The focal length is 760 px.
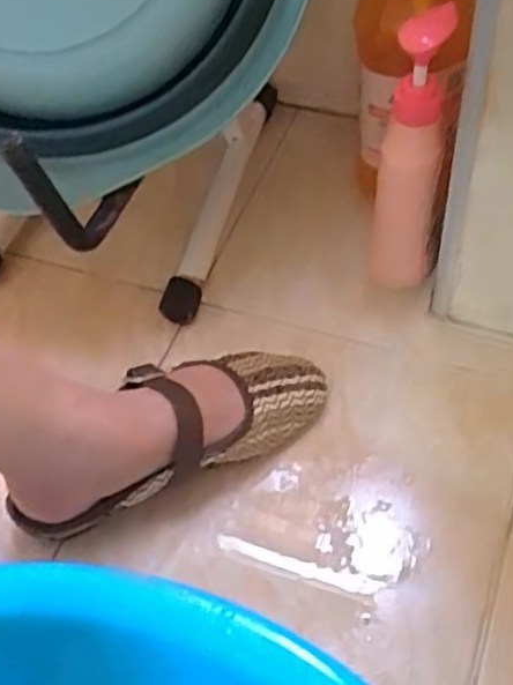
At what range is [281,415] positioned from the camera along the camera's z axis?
566mm

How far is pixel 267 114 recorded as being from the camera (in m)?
0.781

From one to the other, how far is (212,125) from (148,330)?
0.653 ft

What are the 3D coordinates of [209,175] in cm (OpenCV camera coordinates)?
(-4.7, -17.0, 77.3)

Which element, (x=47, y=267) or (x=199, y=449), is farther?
(x=47, y=267)

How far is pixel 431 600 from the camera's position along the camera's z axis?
50.4 centimetres

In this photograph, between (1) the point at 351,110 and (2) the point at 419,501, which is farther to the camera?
(1) the point at 351,110

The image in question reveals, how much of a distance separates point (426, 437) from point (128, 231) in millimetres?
344

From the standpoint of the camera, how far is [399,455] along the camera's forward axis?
565 mm

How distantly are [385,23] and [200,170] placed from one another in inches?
10.34

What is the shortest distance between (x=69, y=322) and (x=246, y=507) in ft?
0.842

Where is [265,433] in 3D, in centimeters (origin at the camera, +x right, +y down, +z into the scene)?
(0.6, 6.7, 55.8)

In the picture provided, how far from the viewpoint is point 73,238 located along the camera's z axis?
0.536 m

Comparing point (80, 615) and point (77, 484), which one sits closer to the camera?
point (80, 615)

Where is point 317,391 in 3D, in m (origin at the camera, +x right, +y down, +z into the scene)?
(0.047, 0.037, 0.579)

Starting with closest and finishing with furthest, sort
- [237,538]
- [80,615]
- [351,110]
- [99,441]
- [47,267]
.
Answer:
[80,615]
[99,441]
[237,538]
[47,267]
[351,110]

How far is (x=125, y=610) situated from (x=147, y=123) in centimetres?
34.5

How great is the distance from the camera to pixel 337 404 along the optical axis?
59.5 cm

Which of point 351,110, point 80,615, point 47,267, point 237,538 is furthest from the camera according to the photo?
point 351,110

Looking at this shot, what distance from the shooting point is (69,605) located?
1.151 ft

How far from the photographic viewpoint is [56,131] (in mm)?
549

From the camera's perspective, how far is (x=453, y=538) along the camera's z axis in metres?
0.528

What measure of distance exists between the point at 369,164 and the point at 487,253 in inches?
5.96
